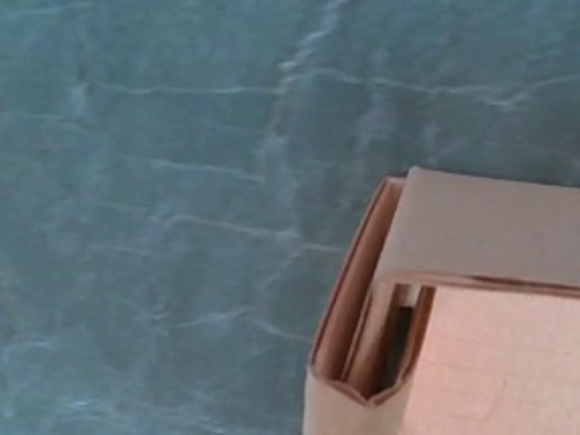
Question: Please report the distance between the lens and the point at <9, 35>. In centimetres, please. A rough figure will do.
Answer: 10

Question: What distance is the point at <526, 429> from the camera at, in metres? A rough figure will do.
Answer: 0.10

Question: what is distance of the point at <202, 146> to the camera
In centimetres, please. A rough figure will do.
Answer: 10

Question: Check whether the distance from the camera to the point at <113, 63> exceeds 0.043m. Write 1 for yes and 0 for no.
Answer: 1

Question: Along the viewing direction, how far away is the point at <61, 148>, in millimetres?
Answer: 103

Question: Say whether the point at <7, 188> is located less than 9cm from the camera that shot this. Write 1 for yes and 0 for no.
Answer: 0

